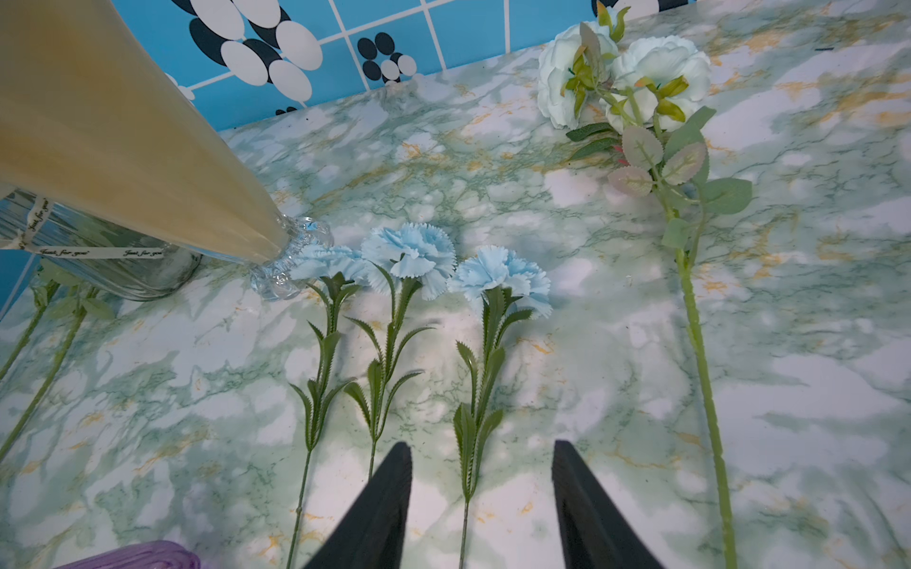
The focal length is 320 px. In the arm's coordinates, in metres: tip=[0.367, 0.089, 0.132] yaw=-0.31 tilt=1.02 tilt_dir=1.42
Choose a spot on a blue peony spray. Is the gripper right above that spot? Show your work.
Blue peony spray: pixel (621, 74)
Spot straight below the gripper: (523, 472)
Gap right in the picture: about 0.104 m
Gap up in the picture: about 0.261 m
Picture right, in the arm's axes = (cos(yaw), sin(yaw)) = (cos(-0.31), sin(-0.31)) = (0.952, -0.305)
Picture up, in the arm's axes = (-sin(yaw), cos(yaw)) = (0.305, 0.952)
Move = gap right * picture right + gap up * picture up = 0.104 * (0.952, -0.305) + 0.261 * (0.305, 0.952) = (0.179, 0.217) m
Goal = tip + move = (0.367, 0.089) + (0.179, 0.217) = (0.546, 0.306) m
Distance to move = sqrt(0.179^2 + 0.217^2) = 0.281 m
Lined up (within 0.02 m)? 0.281 >= 0.02, so no
